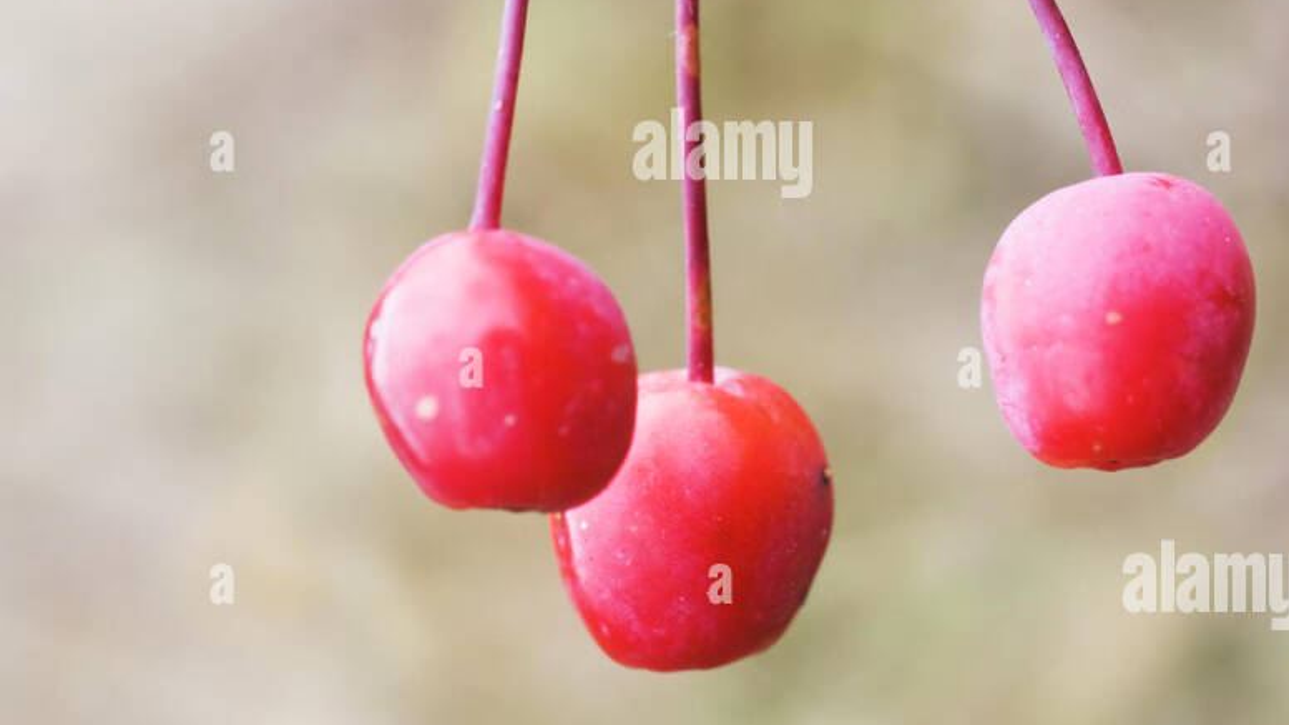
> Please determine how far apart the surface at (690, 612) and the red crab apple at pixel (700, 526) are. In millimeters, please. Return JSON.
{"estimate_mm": 4}
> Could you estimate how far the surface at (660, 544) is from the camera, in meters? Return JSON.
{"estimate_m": 0.11}
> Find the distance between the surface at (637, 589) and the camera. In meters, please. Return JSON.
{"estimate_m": 0.11}
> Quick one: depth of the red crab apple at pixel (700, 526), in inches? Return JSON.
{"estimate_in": 4}
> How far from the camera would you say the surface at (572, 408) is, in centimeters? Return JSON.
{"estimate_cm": 10}
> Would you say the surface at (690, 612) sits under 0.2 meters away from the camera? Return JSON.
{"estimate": true}
